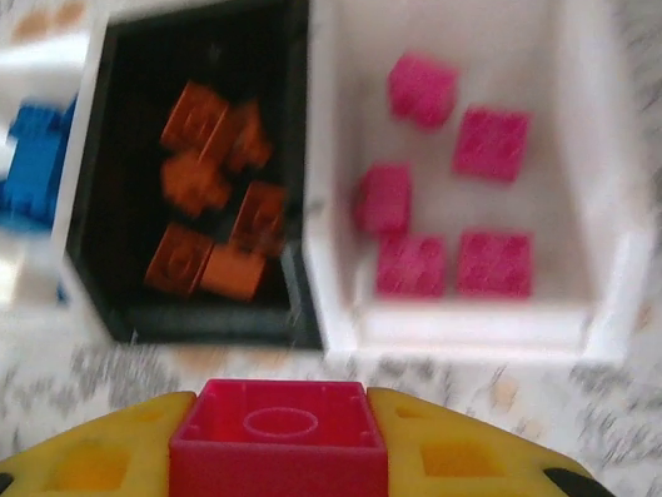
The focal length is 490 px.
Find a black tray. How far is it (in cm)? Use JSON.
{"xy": [243, 46], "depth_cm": 27.6}
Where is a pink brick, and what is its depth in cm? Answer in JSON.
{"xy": [493, 137], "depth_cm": 24.2}
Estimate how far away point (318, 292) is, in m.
0.207
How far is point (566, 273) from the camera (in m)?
0.231
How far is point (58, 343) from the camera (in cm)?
31.9
